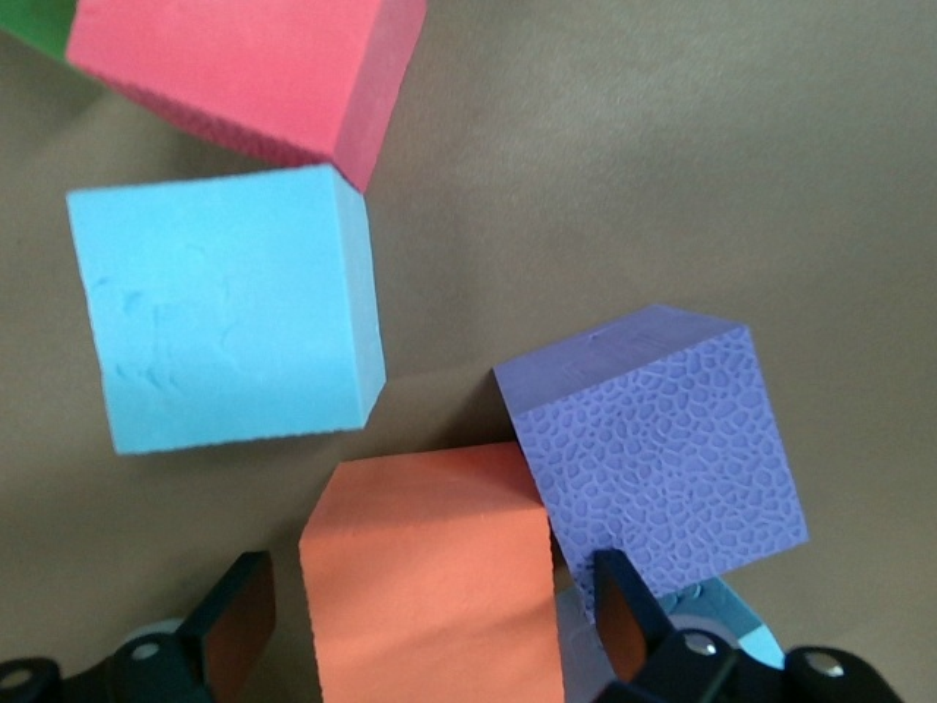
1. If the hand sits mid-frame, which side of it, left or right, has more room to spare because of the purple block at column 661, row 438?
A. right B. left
B. left
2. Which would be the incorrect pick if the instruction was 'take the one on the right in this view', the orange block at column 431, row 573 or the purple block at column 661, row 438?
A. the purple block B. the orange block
B. the orange block
